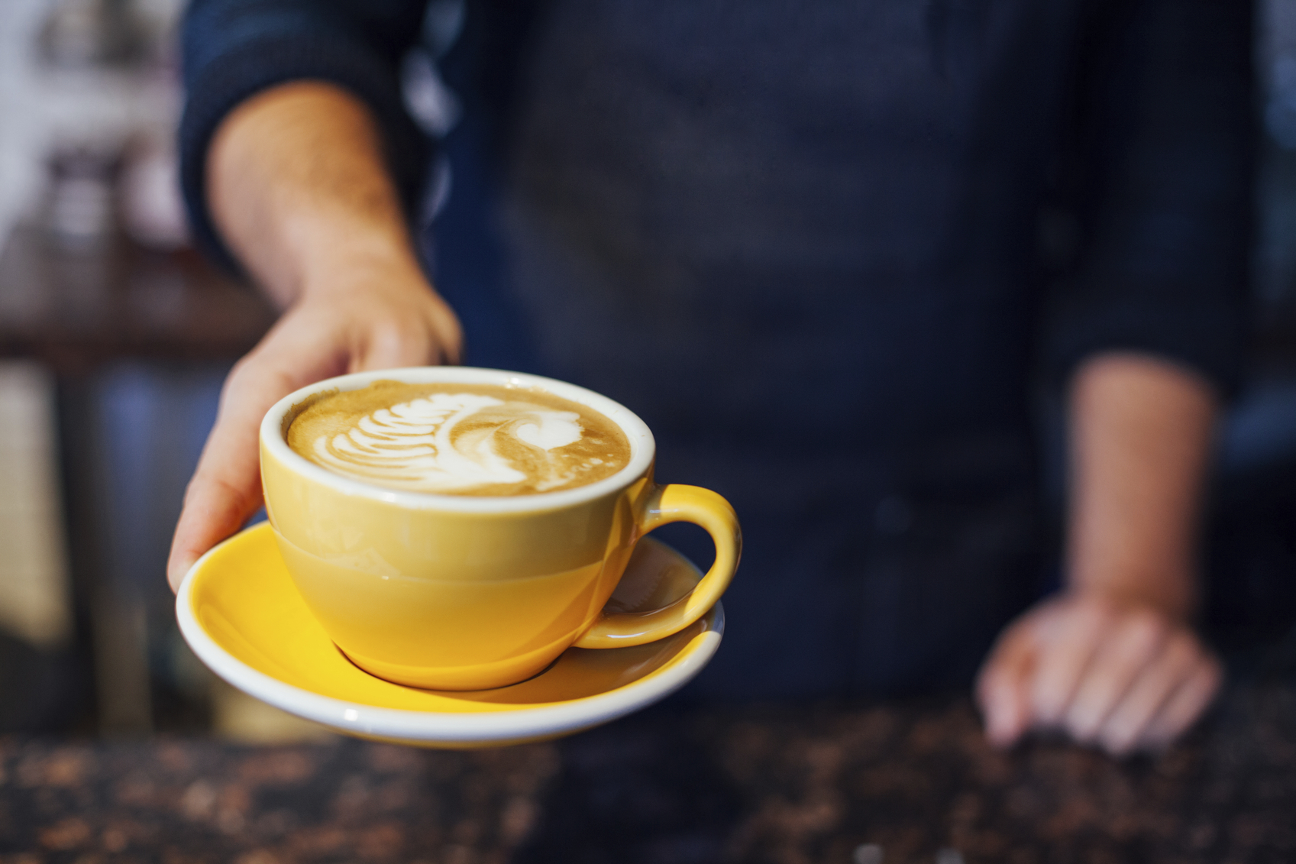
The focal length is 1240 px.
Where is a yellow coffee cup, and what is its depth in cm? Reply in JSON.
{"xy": [479, 553], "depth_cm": 31.2}
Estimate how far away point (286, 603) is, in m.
0.362
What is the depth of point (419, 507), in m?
0.305
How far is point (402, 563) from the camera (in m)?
0.313
